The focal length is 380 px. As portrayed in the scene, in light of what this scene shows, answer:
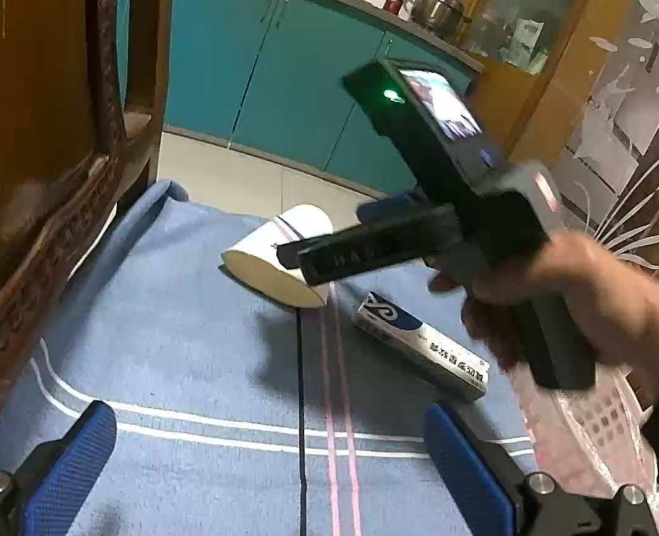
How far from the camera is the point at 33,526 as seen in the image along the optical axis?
0.146ft

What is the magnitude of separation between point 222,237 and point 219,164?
1162 mm

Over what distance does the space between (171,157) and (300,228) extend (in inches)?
46.24

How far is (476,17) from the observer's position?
1.553 metres

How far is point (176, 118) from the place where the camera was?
1.395 m

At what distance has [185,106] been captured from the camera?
1.367 m

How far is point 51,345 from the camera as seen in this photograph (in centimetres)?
15.5

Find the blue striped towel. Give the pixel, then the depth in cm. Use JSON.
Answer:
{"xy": [183, 345], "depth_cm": 23.5}

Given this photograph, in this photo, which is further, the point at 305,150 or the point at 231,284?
the point at 305,150

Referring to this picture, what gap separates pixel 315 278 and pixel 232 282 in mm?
144

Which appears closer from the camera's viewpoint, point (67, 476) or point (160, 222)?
point (67, 476)

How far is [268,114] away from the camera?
56.85 inches

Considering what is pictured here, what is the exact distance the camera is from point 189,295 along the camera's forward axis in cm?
27.1

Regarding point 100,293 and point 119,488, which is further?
point 100,293

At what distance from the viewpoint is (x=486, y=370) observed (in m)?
0.314

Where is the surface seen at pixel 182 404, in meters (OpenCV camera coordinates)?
(-0.086, 0.081, 0.202)

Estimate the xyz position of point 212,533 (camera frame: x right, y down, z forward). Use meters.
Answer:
(-0.054, 0.134, 0.151)

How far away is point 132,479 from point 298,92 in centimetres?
148.9

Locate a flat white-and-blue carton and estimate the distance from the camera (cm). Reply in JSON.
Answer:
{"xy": [418, 342], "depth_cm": 30.7}
